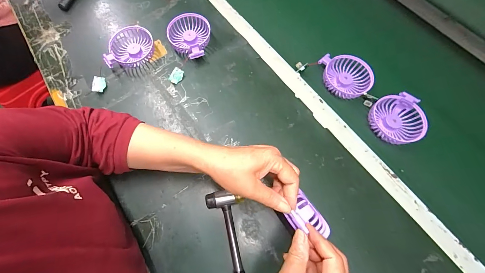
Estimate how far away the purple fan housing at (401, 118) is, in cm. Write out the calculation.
Edge pixels: (367, 118), (427, 119)
Real size ≈ 11.3 cm
Size in the image = √((427 − 367)² + (119 − 118)²) = 60 px
Focal length ≈ 240 px
Distance = focal length × real size ÷ size in the image = 240 × 11.3 ÷ 60 = 45.2 cm
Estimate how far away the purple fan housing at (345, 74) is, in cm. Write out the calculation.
Edge pixels: (322, 77), (374, 77)
Real size ≈ 10.8 cm
Size in the image = 374 − 322 = 52 px
Distance = focal length × real size ÷ size in the image = 240 × 10.8 ÷ 52 = 49.8 cm
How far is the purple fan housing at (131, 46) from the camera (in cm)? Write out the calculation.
Edge pixels: (104, 54), (152, 53)
Real size ≈ 10.4 cm
Size in the image = √((152 − 104)² + (54 − 53)²) = 48 px
Distance = focal length × real size ÷ size in the image = 240 × 10.4 ÷ 48 = 52.0 cm
